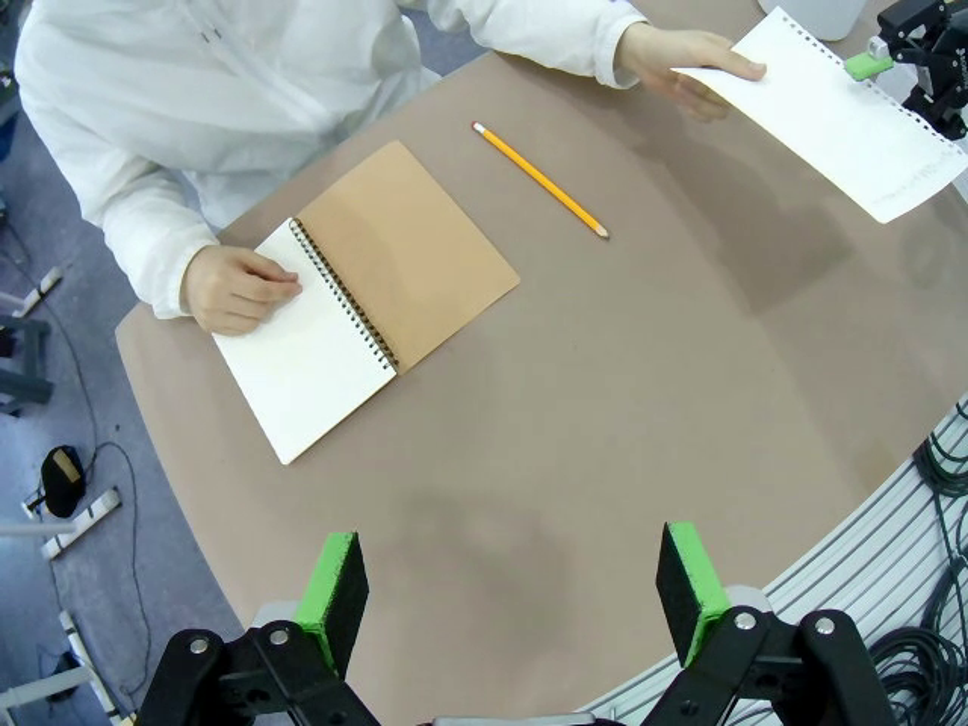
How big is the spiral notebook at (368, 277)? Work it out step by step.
Actual size ~ 27.8 cm
Edge pixels: (237, 381), (459, 207)
Size in the image = sqrt((459 - 237)**2 + (381 - 207)**2) = 282 px
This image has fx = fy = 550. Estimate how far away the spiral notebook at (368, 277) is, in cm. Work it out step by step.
Distance = focal length * actual size / size in the image = 550 * 27.8 / 282 = 54.2 cm
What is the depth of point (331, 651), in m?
0.103
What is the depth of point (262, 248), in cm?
53.1
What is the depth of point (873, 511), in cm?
51.9
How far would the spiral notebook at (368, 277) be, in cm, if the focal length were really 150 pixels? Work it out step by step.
Distance = focal length * actual size / size in the image = 150 * 27.8 / 282 = 14.8 cm
